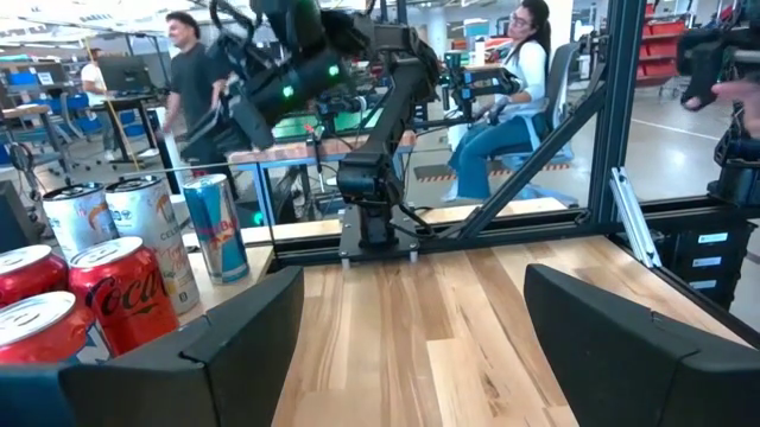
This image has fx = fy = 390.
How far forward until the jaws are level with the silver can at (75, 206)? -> 26.7 cm
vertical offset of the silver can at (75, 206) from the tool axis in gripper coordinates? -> down: 6.7 cm
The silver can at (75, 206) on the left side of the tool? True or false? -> true
